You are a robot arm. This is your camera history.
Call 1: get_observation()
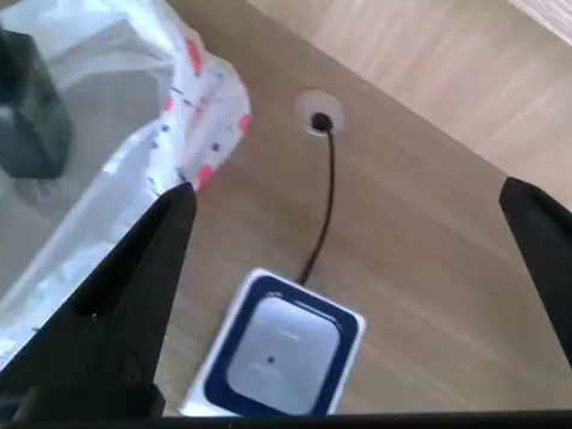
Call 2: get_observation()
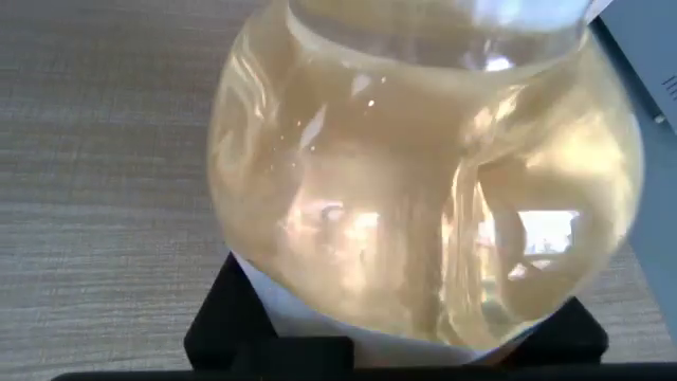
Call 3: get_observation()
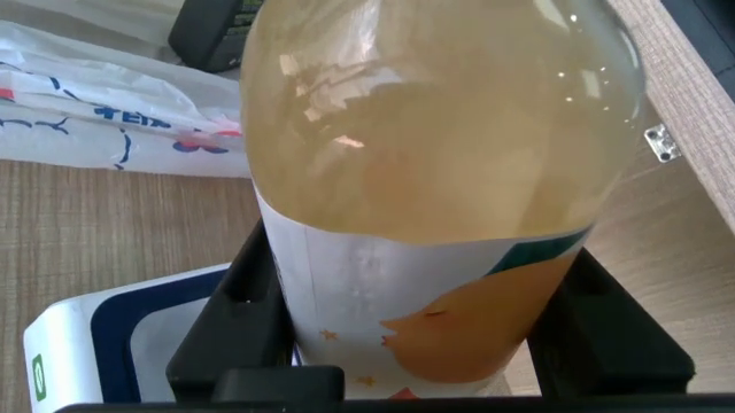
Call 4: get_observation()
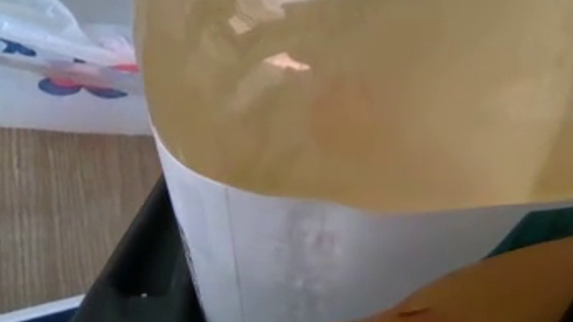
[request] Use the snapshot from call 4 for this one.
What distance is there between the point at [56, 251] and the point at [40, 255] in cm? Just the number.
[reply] 0.6
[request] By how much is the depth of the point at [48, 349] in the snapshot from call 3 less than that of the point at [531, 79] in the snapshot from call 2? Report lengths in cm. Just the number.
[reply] 4.6
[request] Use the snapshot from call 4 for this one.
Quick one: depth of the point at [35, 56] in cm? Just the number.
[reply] 19.3
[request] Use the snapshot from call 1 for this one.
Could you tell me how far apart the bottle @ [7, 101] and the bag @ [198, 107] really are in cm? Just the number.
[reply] 13.1
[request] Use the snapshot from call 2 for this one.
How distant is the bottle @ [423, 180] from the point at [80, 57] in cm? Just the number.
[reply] 18.0
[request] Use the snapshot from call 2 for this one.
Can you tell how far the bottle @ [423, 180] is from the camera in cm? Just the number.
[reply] 16.8
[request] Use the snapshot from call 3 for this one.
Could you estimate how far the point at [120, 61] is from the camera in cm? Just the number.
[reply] 19.8
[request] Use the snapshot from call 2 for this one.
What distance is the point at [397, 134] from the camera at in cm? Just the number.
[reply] 18.6
